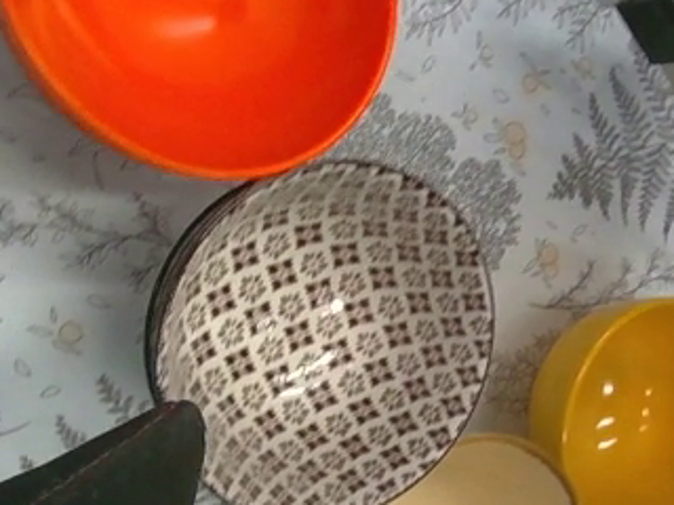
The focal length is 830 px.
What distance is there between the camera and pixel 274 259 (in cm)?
29.6

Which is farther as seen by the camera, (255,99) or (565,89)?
(565,89)

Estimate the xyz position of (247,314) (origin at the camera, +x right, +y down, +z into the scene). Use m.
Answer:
(-0.031, 0.022, 0.296)

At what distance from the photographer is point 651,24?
302mm

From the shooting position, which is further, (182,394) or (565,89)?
(565,89)

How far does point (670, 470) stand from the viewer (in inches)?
14.73

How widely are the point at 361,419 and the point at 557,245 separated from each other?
0.14m

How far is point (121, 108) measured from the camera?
0.26 metres

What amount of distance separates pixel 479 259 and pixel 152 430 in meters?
0.17

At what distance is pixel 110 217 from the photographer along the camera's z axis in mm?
302

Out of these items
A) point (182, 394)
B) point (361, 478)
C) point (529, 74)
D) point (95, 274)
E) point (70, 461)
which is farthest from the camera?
point (529, 74)

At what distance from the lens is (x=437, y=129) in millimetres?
353

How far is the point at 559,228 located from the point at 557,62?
0.250ft

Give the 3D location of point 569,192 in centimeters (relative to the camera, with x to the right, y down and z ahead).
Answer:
(11.1, -2.9, 38.6)

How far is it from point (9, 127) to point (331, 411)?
0.471ft

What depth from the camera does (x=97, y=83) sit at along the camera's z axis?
0.26m

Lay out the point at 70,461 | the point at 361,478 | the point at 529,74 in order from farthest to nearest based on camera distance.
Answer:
the point at 529,74 → the point at 361,478 → the point at 70,461

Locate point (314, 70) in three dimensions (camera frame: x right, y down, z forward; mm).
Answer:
(-6, -58, 272)

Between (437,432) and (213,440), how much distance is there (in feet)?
0.25

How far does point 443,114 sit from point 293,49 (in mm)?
95

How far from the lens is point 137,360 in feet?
1.02

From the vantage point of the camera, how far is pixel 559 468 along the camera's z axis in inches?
12.56

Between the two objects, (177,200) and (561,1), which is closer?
(177,200)
